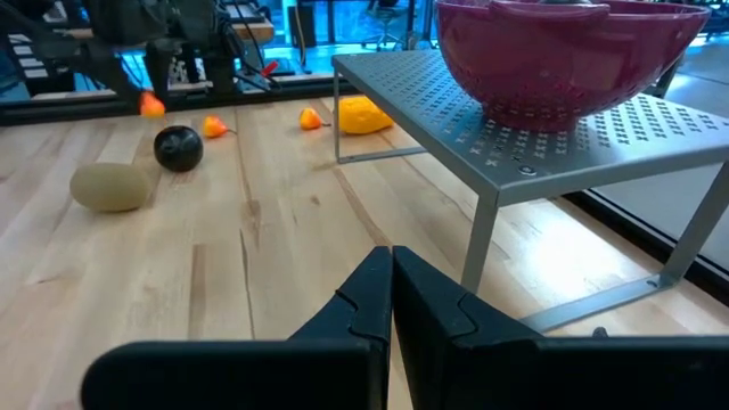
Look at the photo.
range to the surface at (158, 27) (cm) = 41.7
the surface at (253, 235)/the surface at (635, 114) closer to camera = surface at (635, 114)
range the surface at (489, 295) to the surface at (158, 27) (cm) = 44.7
the surface at (489, 295) depth (from camera) (cm) = 30.1
distance from camera to the surface at (342, 249) (cm) = 34.6
which nearer the surface at (521, 121) or the surface at (451, 298) = surface at (451, 298)
